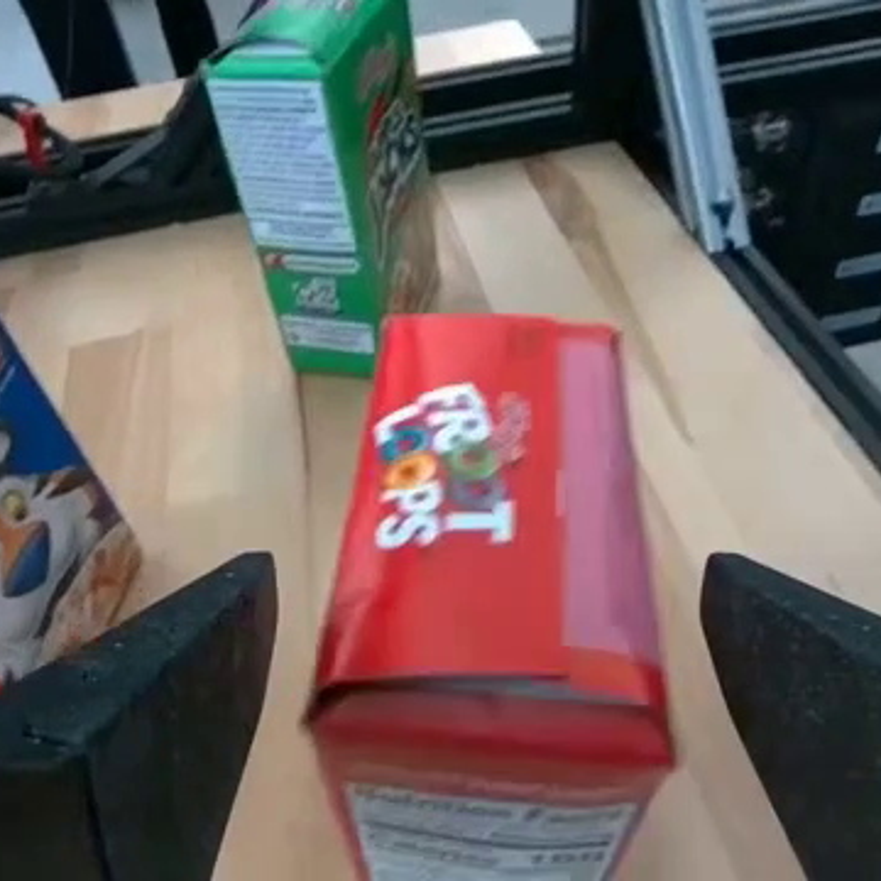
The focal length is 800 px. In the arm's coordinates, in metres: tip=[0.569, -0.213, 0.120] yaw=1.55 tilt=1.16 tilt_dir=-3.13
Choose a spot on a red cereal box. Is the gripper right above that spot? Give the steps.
Red cereal box: at (488, 718)
Where the gripper would land: (493, 586)
Gap right in the picture ≈ -0.003 m
Gap up in the picture ≈ -0.023 m
Picture right, in the arm's axes = (cos(yaw), sin(yaw)) = (cos(1.55), sin(1.55)) = (0.021, 1.000)
Picture up, in the arm's axes = (-sin(yaw), cos(yaw)) = (-1.000, 0.021)
Move = gap right × picture right + gap up × picture up = -0.003 × (0.021, 1.000) + (-0.023) × (-1.000, 0.021) = (0.023, -0.003) m
Goal = tip + move = (0.569, -0.213) + (0.023, -0.003) = (0.592, -0.216) m
Length of the move = √(0.023² + (-0.003)²) = 0.023 m
Lined up (within 0.02 m)? 0.023 ≥ 0.02, so no
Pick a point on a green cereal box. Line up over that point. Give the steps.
Green cereal box: at (312, 81)
Where the gripper would land: (493, 586)
Gap right in the picture ≈ -0.039 m
Gap up in the picture ≈ 0.164 m
Picture right, in the arm's axes = (cos(yaw), sin(yaw)) = (cos(1.55), sin(1.55)) = (0.021, 1.000)
Picture up, in the arm's axes = (-sin(yaw), cos(yaw)) = (-1.000, 0.021)
Move = gap right × picture right + gap up × picture up = -0.039 × (0.021, 1.000) + 0.164 × (-1.000, 0.021) = (-0.165, -0.036) m
Goal = tip + move = (0.569, -0.213) + (-0.165, -0.036) = (0.404, -0.249) m
Length of the move = √((-0.165)² + (-0.036)²) = 0.169 m
Lined up before moving (within 0.02 m)? 0.169 ≥ 0.02, so no
